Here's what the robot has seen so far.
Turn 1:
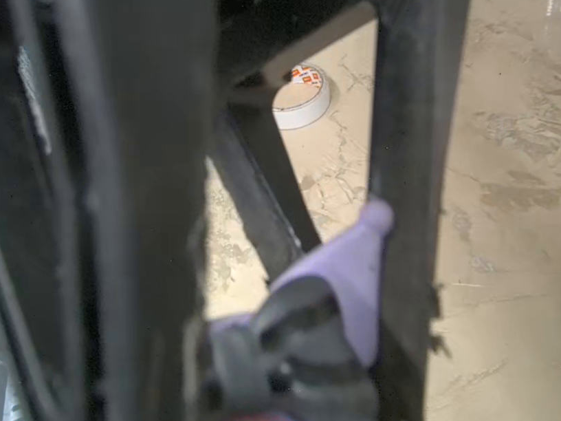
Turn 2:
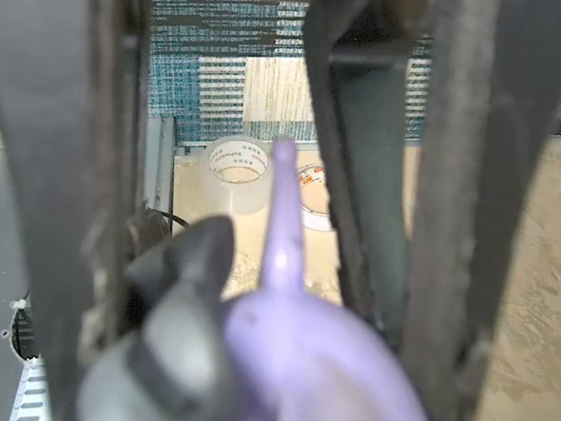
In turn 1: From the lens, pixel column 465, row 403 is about 32.7 centimeters away.
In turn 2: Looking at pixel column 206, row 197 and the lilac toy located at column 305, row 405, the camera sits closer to the lilac toy located at column 305, row 405.
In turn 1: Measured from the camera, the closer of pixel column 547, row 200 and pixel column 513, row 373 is pixel column 513, row 373.
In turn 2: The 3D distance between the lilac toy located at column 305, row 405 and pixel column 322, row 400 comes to 0.2 centimeters.
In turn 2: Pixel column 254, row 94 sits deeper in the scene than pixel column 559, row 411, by 21.9 centimeters.
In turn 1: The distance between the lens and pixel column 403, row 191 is 6.7 centimeters.
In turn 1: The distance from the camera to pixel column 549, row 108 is 46.9 centimeters.
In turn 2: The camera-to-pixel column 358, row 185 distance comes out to 7.8 centimeters.
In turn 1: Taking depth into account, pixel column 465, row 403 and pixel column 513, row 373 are 3.7 centimeters apart.
